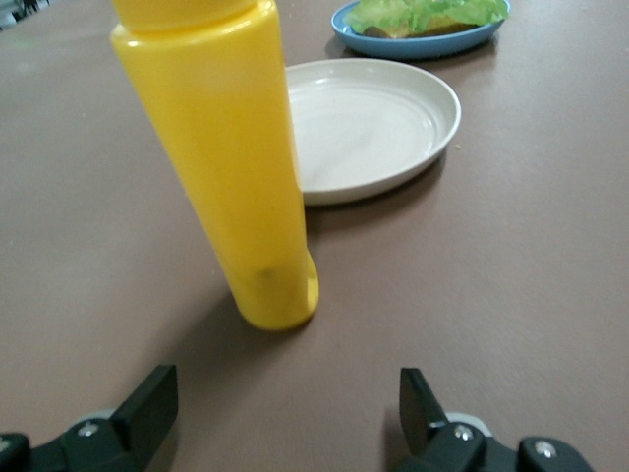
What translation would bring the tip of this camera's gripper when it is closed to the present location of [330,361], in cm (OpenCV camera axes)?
(1.7, -0.4, 0.8)

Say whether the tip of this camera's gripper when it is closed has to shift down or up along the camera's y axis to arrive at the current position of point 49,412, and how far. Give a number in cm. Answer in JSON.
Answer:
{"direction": "down", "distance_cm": 1.9}

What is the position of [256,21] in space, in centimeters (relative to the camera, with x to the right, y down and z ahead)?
(-1.6, -5.7, 9.9)

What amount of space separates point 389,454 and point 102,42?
0.698 meters

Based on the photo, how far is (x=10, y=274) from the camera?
0.785 ft

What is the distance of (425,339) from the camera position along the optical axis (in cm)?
17.3

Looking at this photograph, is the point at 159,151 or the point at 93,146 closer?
the point at 159,151

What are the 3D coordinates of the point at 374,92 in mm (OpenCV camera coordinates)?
(51, -126, 331)

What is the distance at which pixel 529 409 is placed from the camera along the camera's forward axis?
14.7cm

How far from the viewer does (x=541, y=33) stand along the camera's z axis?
0.408 metres

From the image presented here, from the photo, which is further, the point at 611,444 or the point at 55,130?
the point at 55,130

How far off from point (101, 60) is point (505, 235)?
57.3cm

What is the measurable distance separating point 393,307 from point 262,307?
0.065 metres

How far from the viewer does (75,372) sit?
18.3 cm

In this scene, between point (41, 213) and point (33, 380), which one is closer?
point (33, 380)

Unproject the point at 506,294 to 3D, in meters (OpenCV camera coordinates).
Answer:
(0.092, 0.028, 0.184)

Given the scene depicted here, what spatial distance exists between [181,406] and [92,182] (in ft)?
0.723

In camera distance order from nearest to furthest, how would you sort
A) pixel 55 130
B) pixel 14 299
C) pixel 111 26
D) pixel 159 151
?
pixel 14 299, pixel 159 151, pixel 55 130, pixel 111 26

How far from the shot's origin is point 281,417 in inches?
6.16

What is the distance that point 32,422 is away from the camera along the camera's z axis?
168mm

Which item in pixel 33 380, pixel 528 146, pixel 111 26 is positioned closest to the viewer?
pixel 33 380

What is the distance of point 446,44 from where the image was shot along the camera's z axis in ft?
1.205

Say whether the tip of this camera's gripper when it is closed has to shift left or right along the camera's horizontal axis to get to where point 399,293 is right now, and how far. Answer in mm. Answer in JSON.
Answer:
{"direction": "right", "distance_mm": 53}

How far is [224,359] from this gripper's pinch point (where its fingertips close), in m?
0.036

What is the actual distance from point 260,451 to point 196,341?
0.063 metres

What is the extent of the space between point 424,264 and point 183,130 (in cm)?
14.3

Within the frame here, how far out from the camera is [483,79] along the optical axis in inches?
13.73
